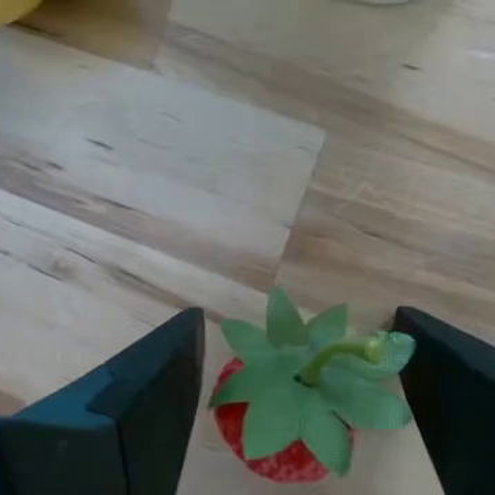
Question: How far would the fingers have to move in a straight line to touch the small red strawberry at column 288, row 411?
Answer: 2.4 cm

